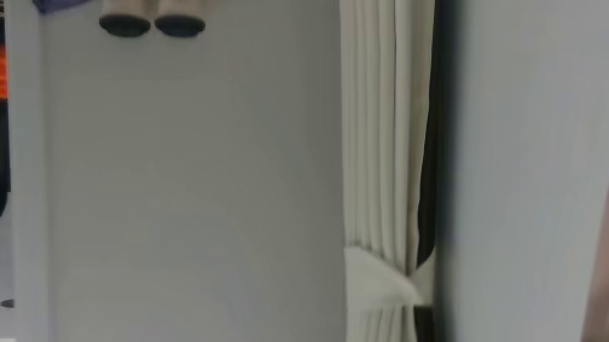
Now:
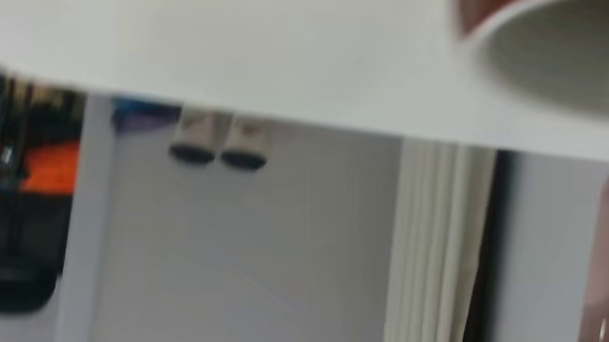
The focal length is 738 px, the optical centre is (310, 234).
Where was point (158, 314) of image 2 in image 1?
[115, 197]
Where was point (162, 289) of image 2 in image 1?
[115, 171]
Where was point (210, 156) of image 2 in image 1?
[145, 26]
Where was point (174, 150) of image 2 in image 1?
[105, 23]
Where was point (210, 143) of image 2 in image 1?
[142, 10]
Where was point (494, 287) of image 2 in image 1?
[447, 124]
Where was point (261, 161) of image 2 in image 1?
[199, 24]
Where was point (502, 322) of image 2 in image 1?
[456, 156]
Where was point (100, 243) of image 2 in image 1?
[43, 130]
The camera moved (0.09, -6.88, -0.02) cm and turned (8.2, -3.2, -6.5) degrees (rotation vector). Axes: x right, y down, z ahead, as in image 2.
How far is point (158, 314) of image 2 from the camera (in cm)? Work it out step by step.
Match in image 1: (115, 197)
Lens distortion: small
Corrected for the turn = (115, 197) rotated by (-8.2, 3.2, 6.5) degrees = (158, 283)
Parallax in y = 283 - 314 = -31 px
Pixels from centre = 283 - 234 = 49 px
Depth = (focal length * move down - pixels from centre * move ahead) / parallax = (738 * (-6.88) - 49 * (-0.02)) / (-31) = (-5077.44 - (-0.98)) / (-31) = -5076.46 / (-31) = 163.8 cm
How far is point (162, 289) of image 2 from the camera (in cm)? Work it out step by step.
Match in image 1: (115, 171)
Lens distortion: small
Corrected for the turn = (115, 171) rotated by (-8.2, 3.2, 6.5) degrees = (161, 258)
Parallax in y = 258 - 289 = -31 px
Pixels from centre = 258 - 234 = 24 px
Depth = (focal length * move down - pixels from centre * move ahead) / parallax = (738 * (-6.88) - 24 * (-0.02)) / (-31) = (-5077.44 - (-0.48)) / (-31) = -5076.96 / (-31) = 163.8 cm
